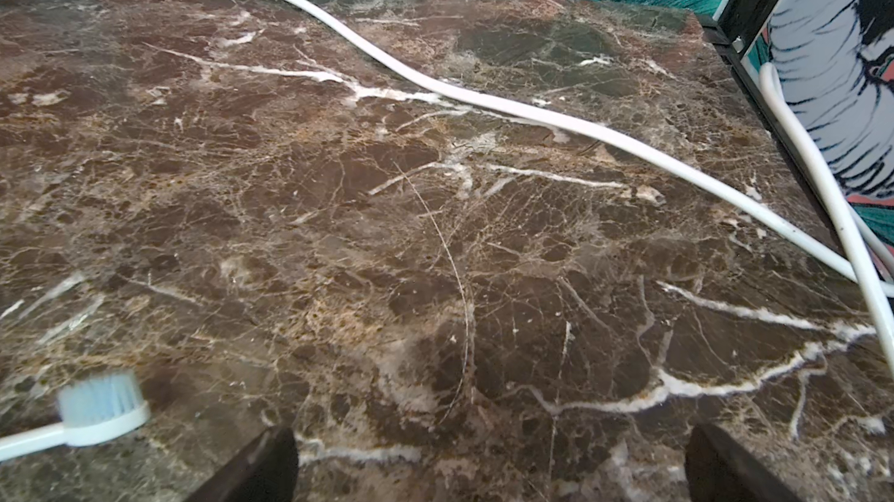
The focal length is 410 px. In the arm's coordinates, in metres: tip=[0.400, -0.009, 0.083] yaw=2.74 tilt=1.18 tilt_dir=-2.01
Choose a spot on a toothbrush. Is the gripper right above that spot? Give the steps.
Toothbrush: at (102, 406)
Going straight down, the gripper lands at: (469, 496)
Error right in the picture ≈ -0.129 m
Error up in the picture ≈ 0.020 m
Picture right, in the arm's axes = (cos(yaw), sin(yaw)) = (cos(2.74), sin(2.74)) = (-0.920, 0.391)
Picture up, in the arm's axes = (-sin(yaw), cos(yaw)) = (-0.391, -0.920)
Move = error right × picture right + error up × picture up = -0.129 × (-0.920, 0.391) + 0.020 × (-0.391, -0.920) = (0.111, -0.069) m
New position = tip + move = (0.400, -0.009) + (0.111, -0.069) = (0.511, -0.078) m
Distance to move = √(0.111² + (-0.069)²) = 0.131 m
Lined up (within 0.02 m)? 0.131 ≥ 0.02, so no
